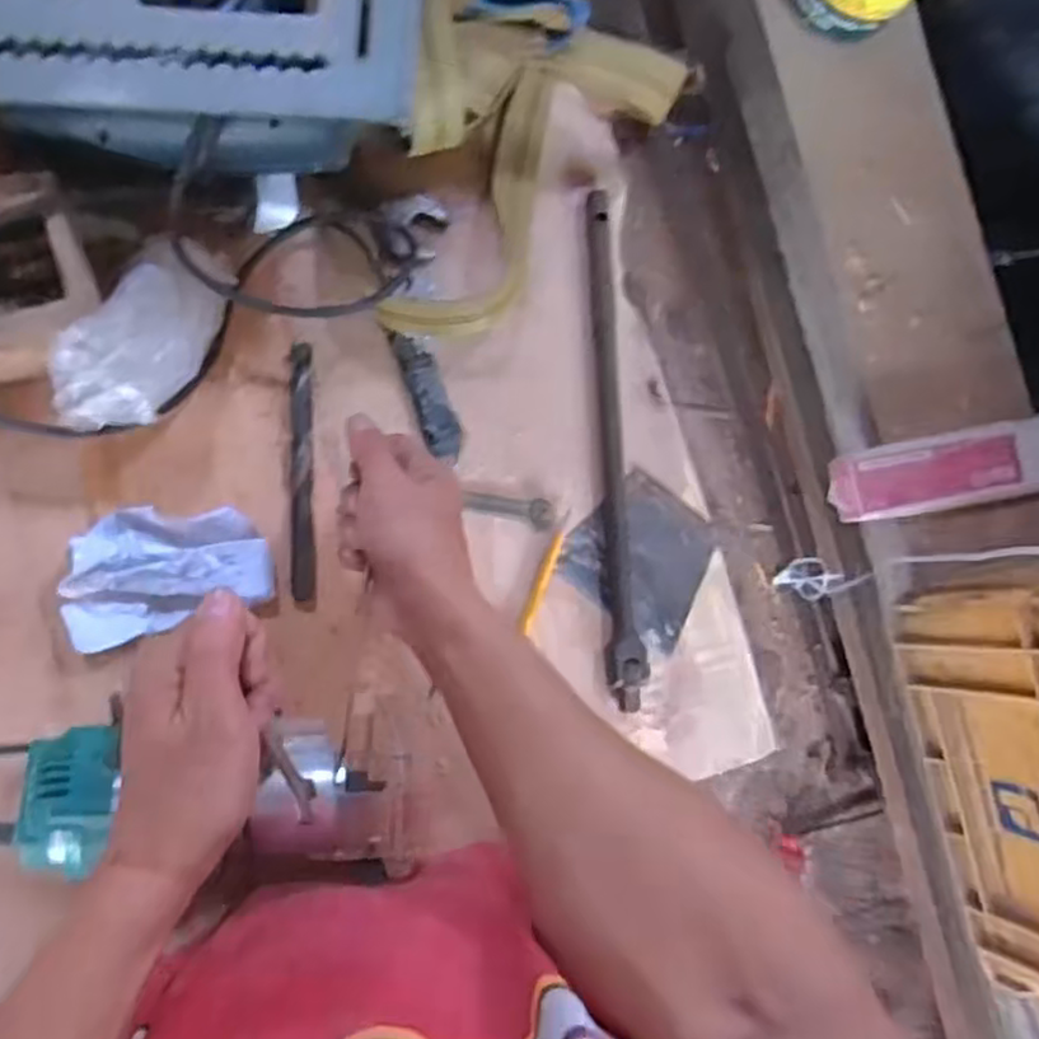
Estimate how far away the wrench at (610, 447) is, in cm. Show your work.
Opposite edges: (603, 189), (630, 712)
Real span parallel to the image plane: about 37.1 cm
Span in pixels = sqrt((630 - 603)^2 + (712 - 189)^2) = 524 px
Focal length: about 840 px
Depth = focal length * real span / span in pixels = 840 * 37.1 / 524 = 59.5 cm
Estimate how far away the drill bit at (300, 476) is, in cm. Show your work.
Opposite edges: (298, 342), (303, 609)
Real span parallel to the image plane: about 17.9 cm
Span in pixels = sqrt((303 - 298)^2 + (609 - 342)^2) = 267 px
Depth = focal length * real span / span in pixels = 840 * 17.9 / 267 = 56.3 cm
